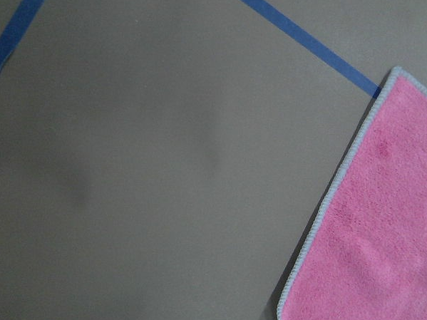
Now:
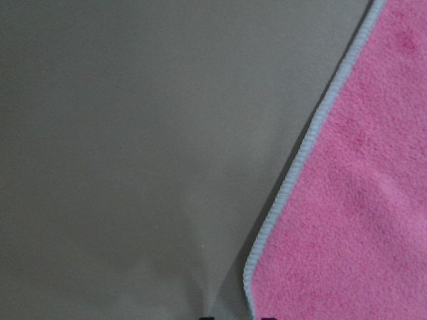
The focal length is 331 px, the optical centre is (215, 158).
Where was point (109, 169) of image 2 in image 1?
[202, 305]
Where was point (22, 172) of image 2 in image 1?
[148, 314]
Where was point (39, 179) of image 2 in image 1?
[159, 317]
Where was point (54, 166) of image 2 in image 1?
[168, 308]
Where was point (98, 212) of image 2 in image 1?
out of view
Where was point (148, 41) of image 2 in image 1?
[225, 220]
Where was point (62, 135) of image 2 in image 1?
[172, 288]
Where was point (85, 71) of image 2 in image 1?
[186, 245]
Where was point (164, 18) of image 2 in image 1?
[235, 203]
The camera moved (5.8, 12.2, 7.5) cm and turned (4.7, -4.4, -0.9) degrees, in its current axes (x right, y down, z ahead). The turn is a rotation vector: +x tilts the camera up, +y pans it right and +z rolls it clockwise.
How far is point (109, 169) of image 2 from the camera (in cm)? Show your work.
In image 1: (202, 305)
Lens distortion: small
With the camera's turn undone = (202, 305) rotated by (-4.7, 4.4, 0.9) degrees = (225, 339)
Parallax in y = 339 - 169 = 170 px
Pixels from centre = 339 - 158 = 181 px
Depth = (focal length * move down - pixels from centre * move ahead) / parallax = (331 * 12.2 - 181 * 7.5) / 170 = (4038.2 - 1357.5) / 170 = 2680.7 / 170 = 15.8 cm
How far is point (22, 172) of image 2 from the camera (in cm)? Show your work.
In image 1: (148, 314)
Lens distortion: small
With the camera's turn undone = (148, 314) rotated by (-4.7, 4.4, 0.9) degrees = (169, 345)
Parallax in y = 345 - 172 = 173 px
Pixels from centre = 345 - 158 = 187 px
Depth = (focal length * move down - pixels from centre * move ahead) / parallax = (331 * 12.2 - 187 * 7.5) / 173 = (4038.2 - 1402.5) / 173 = 2635.7 / 173 = 15.2 cm
